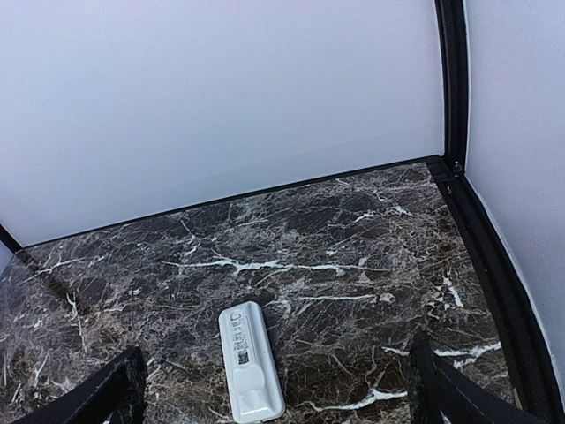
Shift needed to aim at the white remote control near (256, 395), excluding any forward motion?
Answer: 1.7 cm to the left; 16.3 cm down
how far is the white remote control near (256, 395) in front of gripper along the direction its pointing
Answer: roughly 8.2 cm
